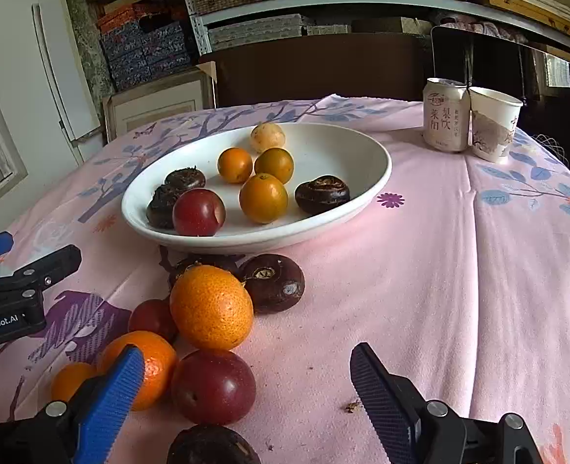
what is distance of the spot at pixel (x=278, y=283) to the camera The z-distance from the camera to the spot at pixel (x=278, y=283) is 17.6 centimetres.
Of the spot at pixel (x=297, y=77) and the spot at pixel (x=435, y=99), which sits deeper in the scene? Out of the spot at pixel (x=297, y=77) and the spot at pixel (x=435, y=99), the one further from the camera is the spot at pixel (x=297, y=77).
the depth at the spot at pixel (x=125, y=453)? From the lens, the spot at pixel (x=125, y=453) is about 10.8 centimetres away.
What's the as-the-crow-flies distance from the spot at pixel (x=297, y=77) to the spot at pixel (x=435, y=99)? The actual distance between the spot at pixel (x=297, y=77) and the spot at pixel (x=435, y=99) is close to 88.7 centimetres.
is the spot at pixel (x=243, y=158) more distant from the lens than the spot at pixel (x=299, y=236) Yes
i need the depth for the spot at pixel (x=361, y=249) The spot at pixel (x=361, y=249) is at a depth of 21.7 centimetres.
